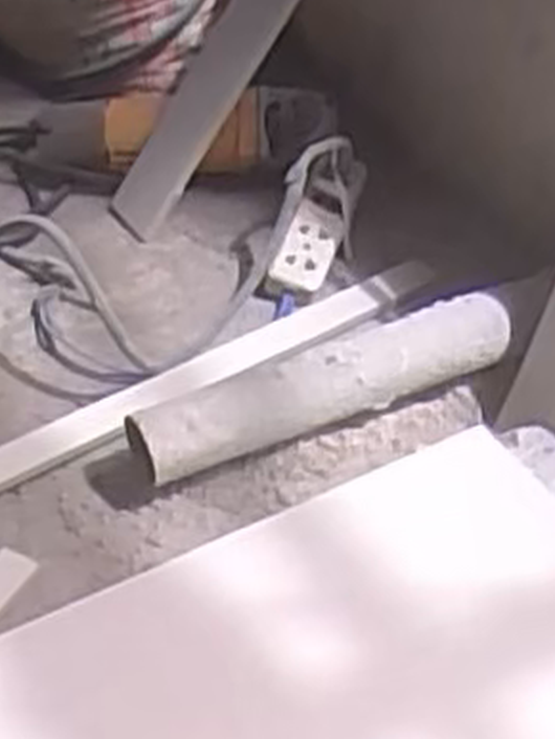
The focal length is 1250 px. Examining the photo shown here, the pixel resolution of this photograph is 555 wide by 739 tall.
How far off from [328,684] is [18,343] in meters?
0.369

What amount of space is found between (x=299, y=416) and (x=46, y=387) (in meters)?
0.196

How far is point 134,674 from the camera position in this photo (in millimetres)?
678

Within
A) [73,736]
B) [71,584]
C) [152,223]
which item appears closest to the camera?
[73,736]

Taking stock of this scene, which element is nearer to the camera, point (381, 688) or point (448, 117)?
point (381, 688)

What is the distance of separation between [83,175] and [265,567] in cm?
42.3

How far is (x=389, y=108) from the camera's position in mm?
1015

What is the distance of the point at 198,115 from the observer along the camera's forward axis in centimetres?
99.5

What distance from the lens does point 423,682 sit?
68.6 centimetres

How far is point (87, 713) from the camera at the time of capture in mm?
661

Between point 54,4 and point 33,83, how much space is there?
0.132m

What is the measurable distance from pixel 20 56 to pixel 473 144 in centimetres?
42.5

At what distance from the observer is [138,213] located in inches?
39.62

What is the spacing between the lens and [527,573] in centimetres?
74.7

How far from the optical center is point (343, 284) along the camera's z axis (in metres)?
0.960

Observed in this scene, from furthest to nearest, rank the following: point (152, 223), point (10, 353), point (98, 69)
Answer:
point (98, 69)
point (152, 223)
point (10, 353)

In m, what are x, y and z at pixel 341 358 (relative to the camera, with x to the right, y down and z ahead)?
(0.040, -0.006, 0.805)

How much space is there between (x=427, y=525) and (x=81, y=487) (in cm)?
22.3

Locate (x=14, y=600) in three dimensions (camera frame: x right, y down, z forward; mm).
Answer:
(-157, 138, 730)

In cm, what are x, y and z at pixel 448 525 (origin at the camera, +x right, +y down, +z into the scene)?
(10.3, 9.5, 76.7)

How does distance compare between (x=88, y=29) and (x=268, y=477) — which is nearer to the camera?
(x=268, y=477)

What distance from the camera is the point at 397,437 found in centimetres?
86.0

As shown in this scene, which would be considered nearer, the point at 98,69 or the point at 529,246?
the point at 529,246
